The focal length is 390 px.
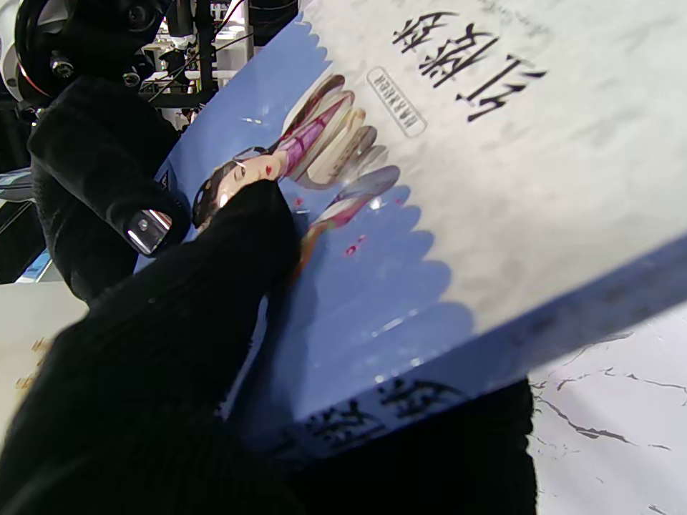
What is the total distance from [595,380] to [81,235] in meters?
0.284

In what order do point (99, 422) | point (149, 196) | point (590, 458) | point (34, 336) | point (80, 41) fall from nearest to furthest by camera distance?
point (99, 422) < point (149, 196) < point (80, 41) < point (590, 458) < point (34, 336)

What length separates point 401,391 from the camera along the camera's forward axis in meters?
0.066

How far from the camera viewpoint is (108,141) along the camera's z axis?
0.506 feet

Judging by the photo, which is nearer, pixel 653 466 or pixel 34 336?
pixel 653 466

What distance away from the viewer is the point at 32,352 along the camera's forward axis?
2.493 ft

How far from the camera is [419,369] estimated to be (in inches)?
2.53

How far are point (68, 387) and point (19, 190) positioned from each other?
1760 millimetres

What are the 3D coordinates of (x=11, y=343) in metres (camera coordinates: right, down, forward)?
(-0.747, 0.194, 0.777)

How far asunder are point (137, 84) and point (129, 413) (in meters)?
0.208

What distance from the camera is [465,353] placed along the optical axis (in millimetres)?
63

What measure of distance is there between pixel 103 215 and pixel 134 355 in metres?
0.108

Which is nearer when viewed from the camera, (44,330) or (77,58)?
(77,58)

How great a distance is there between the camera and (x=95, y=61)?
18.4cm

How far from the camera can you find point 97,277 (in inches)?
6.01

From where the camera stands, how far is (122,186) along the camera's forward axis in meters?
0.139

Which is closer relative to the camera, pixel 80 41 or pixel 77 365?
pixel 77 365

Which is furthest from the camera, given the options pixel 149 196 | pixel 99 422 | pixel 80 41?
pixel 80 41

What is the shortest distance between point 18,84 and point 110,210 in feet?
0.353

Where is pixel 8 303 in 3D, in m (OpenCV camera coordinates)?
(-0.864, 0.118, 0.891)

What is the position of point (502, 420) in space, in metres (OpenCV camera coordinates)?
(0.030, 0.031, 0.078)

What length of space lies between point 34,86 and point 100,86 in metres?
0.034

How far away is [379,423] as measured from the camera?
0.069 metres
